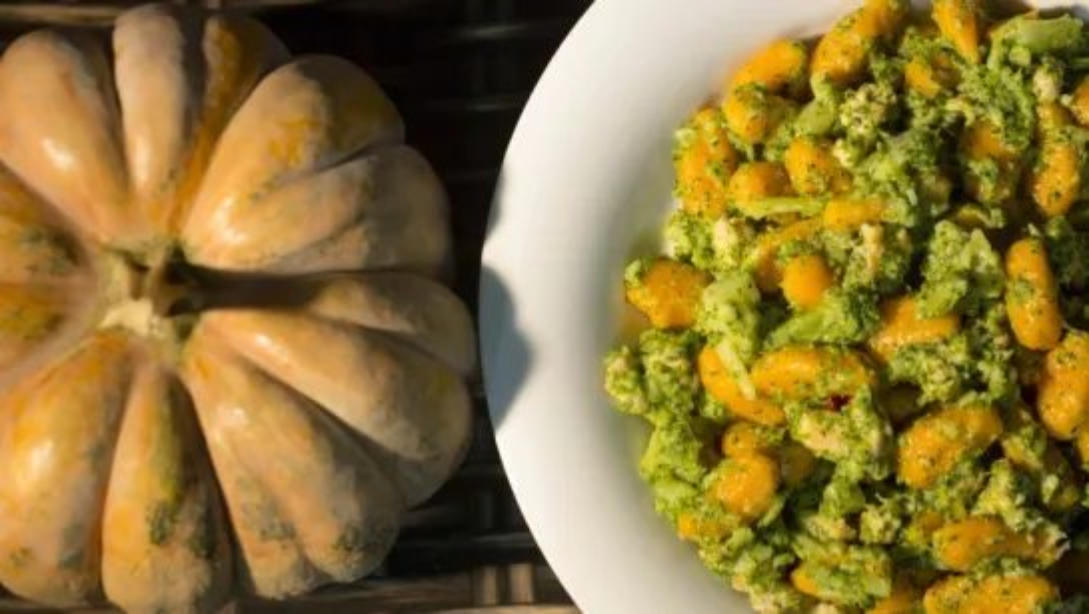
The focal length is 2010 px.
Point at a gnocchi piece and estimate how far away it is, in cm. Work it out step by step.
Pixel: (810, 373)
Edges: (752, 375), (872, 373)
Size in pixels = sqrt((872 - 752)^2 + (375 - 373)^2) = 120 px
Physical size ≈ 3.0 cm
Distance from the camera = focal length * physical size / size in pixels = 2010 * 3.0 / 120 = 50.2 cm
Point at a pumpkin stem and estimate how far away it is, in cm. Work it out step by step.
Pixel: (150, 299)
Edges: (104, 255), (186, 335)
Size in pixels = sqrt((186 - 104)^2 + (335 - 255)^2) = 115 px
Physical size ≈ 2.7 cm
Distance from the camera = focal length * physical size / size in pixels = 2010 * 2.7 / 115 = 47.2 cm
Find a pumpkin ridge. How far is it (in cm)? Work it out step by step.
Pixel: (356, 413)
Edges: (210, 319), (464, 453)
Size in pixels = sqrt((464 - 210)^2 + (453 - 319)^2) = 287 px
Physical size ≈ 7.4 cm
Distance from the camera = focal length * physical size / size in pixels = 2010 * 7.4 / 287 = 51.8 cm
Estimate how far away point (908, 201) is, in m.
0.50
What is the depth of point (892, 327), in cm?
50.6
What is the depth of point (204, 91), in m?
0.51
